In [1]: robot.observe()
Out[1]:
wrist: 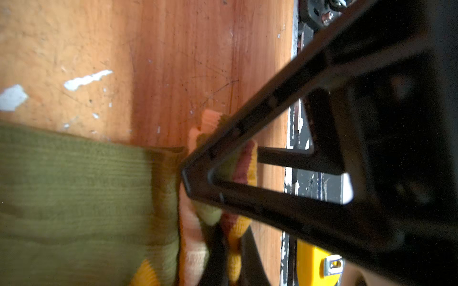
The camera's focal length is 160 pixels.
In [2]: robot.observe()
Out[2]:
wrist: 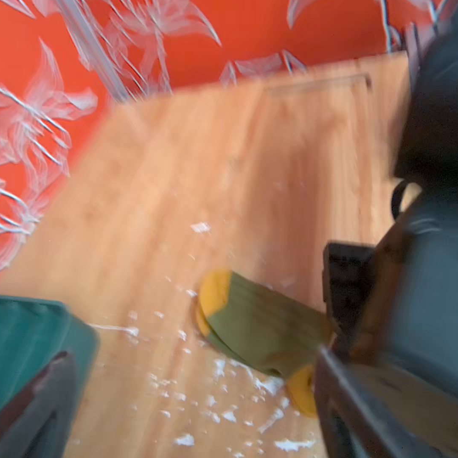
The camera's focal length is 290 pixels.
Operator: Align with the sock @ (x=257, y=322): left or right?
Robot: Looks like right.
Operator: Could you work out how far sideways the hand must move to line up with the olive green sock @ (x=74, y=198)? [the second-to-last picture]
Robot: Roughly 0.067 m to the left.
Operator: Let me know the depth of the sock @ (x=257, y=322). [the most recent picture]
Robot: I'd say 0.341 m.
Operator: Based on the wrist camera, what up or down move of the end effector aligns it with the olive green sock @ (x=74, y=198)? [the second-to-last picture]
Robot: The olive green sock @ (x=74, y=198) is 0.035 m up.
